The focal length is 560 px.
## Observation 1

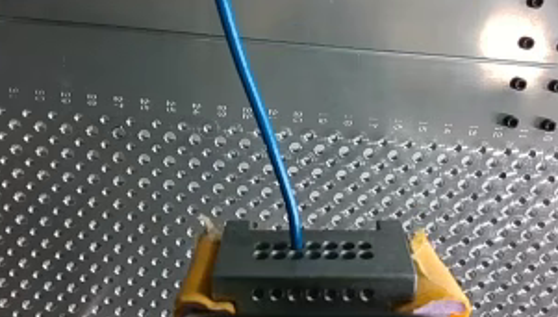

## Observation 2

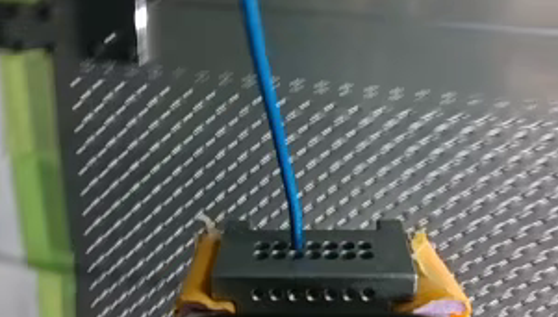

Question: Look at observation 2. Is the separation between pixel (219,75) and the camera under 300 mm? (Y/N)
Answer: N

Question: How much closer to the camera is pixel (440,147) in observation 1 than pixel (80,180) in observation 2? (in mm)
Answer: 81 mm

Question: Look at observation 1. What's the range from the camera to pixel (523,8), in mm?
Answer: 411 mm

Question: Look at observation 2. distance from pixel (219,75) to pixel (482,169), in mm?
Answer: 227 mm

